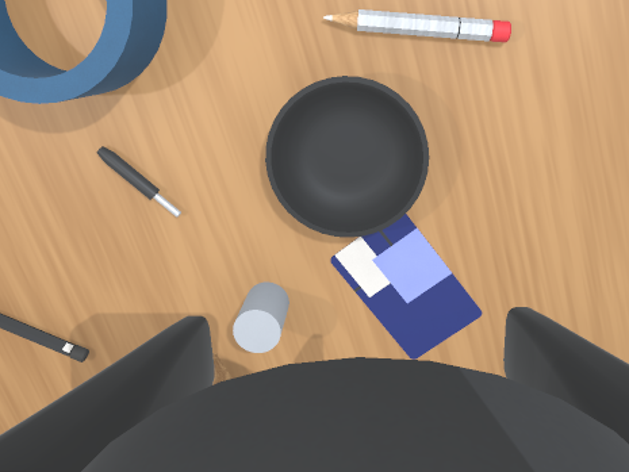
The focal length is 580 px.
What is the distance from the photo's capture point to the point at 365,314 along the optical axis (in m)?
0.36

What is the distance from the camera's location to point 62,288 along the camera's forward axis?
36.8cm

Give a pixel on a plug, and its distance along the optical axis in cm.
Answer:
[134, 179], 33.3 cm

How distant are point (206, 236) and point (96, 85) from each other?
0.11 metres

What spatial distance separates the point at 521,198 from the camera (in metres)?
0.33

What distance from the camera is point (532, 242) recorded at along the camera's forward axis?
334mm

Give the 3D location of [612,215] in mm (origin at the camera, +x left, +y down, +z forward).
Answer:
(-173, -12, 325)

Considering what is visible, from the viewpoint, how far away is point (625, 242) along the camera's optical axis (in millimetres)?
330

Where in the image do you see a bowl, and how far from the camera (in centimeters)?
[346, 156], 32.3 centimeters

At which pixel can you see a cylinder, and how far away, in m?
(261, 318), 0.321 m

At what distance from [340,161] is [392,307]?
97 millimetres

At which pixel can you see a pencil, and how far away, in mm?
[425, 25], 291 mm

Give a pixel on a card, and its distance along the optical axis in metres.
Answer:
[406, 287], 0.349 metres

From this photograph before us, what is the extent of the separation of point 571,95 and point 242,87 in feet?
0.59

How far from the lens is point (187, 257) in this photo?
0.35m

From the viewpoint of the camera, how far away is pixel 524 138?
31.5cm

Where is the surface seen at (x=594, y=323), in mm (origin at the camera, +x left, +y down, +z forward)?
(-172, 54, 348)

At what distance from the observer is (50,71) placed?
1.024 feet

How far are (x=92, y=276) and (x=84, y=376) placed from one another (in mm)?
72
